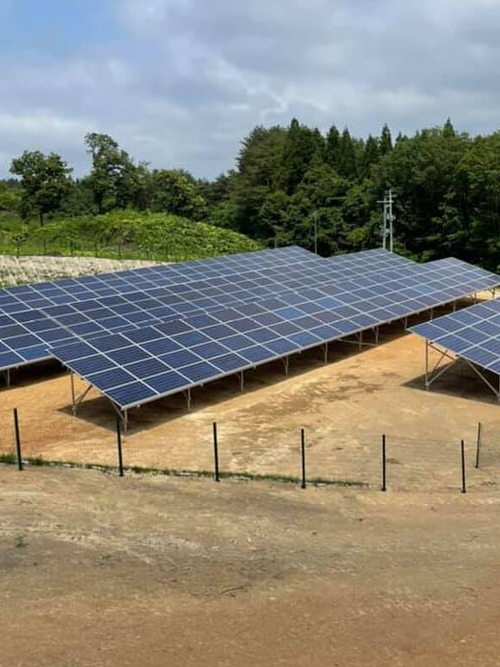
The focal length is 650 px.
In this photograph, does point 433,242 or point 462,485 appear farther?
point 433,242

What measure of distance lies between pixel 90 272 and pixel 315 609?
44.8 metres

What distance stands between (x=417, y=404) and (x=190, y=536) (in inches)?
608

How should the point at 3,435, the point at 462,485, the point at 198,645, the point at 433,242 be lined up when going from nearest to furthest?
the point at 198,645 → the point at 462,485 → the point at 3,435 → the point at 433,242

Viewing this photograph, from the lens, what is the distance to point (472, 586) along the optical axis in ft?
42.4

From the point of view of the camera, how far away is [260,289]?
39.9m

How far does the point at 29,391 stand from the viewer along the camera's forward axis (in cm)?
2779

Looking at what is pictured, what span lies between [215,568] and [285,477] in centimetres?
645

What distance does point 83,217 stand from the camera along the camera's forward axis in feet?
236

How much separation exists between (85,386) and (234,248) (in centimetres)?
4424

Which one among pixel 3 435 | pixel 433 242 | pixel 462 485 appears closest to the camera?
pixel 462 485

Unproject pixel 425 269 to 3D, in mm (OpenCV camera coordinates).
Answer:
(13053, -4807, 49052)

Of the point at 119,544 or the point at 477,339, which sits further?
the point at 477,339

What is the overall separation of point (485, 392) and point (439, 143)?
49.4 metres

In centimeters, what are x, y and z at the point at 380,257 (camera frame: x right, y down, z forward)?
(1050, -618, 5296)

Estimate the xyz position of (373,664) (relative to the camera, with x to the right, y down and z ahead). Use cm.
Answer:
(185, 500, 1009)

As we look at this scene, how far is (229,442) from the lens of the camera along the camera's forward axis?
22.8 meters

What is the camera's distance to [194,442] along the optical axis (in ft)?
73.8

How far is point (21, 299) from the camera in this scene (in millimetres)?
33209

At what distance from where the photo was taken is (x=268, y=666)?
387 inches

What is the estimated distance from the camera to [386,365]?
33.7m

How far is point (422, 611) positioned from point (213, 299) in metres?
26.1

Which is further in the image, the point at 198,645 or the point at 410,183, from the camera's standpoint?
the point at 410,183
